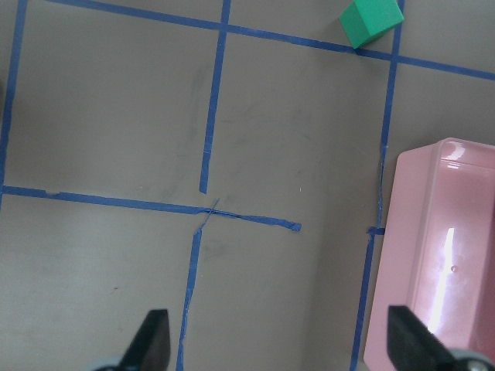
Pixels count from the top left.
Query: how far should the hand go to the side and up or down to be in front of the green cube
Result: right by 128 mm / up by 231 mm
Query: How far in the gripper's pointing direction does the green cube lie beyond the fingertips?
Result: about 301 mm
